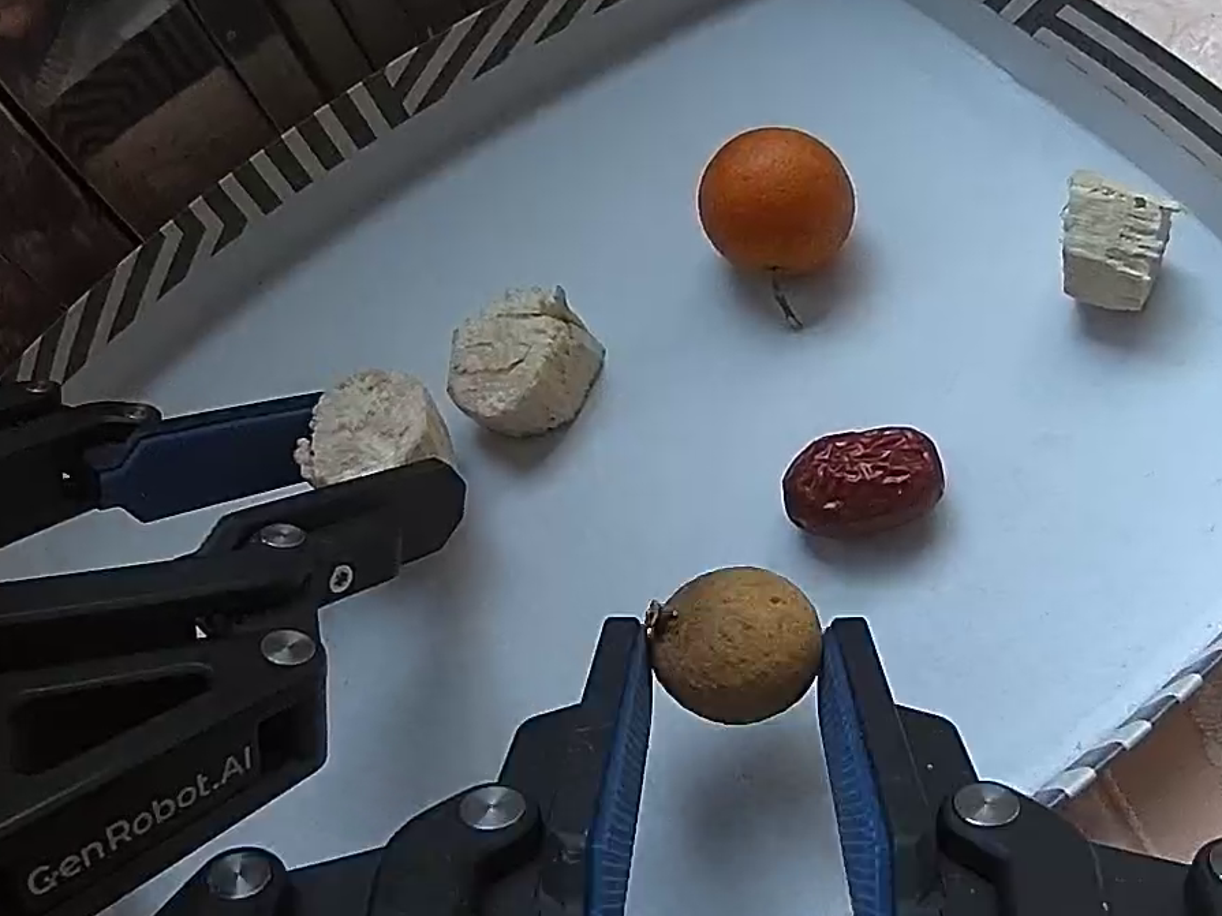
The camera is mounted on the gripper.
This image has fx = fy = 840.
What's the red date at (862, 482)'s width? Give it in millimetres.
19mm

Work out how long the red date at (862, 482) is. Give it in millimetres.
29mm

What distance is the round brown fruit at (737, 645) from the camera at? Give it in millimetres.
113mm

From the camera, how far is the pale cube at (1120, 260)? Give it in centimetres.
14.8cm

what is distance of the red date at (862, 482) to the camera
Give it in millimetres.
145mm

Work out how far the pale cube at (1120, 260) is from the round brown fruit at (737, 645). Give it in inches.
4.1in

